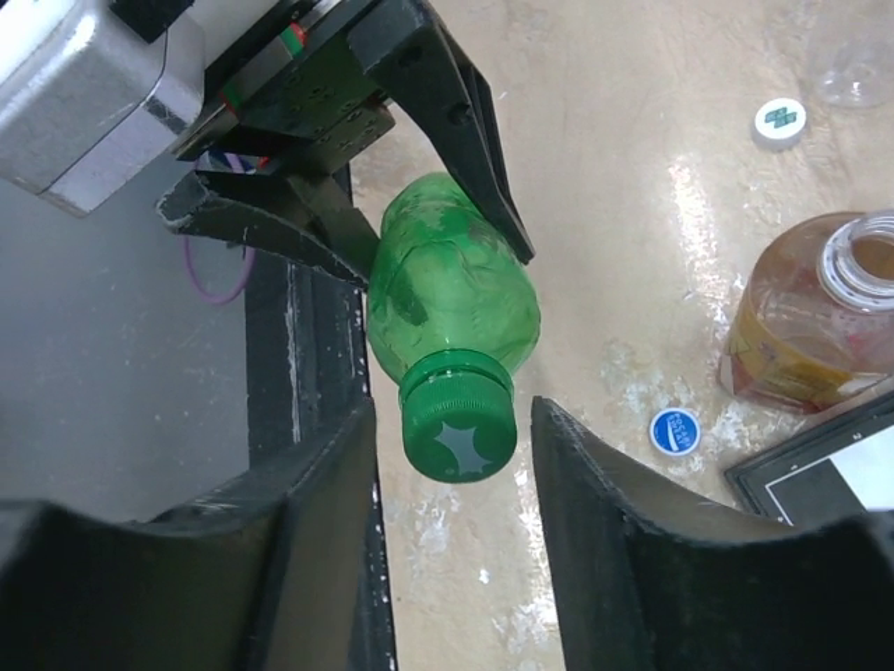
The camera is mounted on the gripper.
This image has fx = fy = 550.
### Assuming x increases rightward, does the amber-brown plastic bottle seen at <812, 334> have a larger x-coordinate than the image's centre pixel?
Yes

### If the column index for the white cap seen at <780, 119> were accidentally copied from the translucent green plastic bottle seen at <454, 313>, would it be too small or too large, with columns numbered left to right?
Too small

### A graduated filter darkens the photo progressively toward its bottom edge. Which of the green cap seen at <461, 434> or the translucent green plastic bottle seen at <454, 313> gets darkened more?
The green cap

### If you sort the translucent green plastic bottle seen at <454, 313> and the white cap seen at <780, 119> by negative x ascending, which is at index 0, the white cap seen at <780, 119> or the translucent green plastic bottle seen at <454, 313>?
The white cap

### Horizontally speaking, is the green cap seen at <461, 434> between the amber-brown plastic bottle seen at <812, 334> and the left edge of the image?
Yes

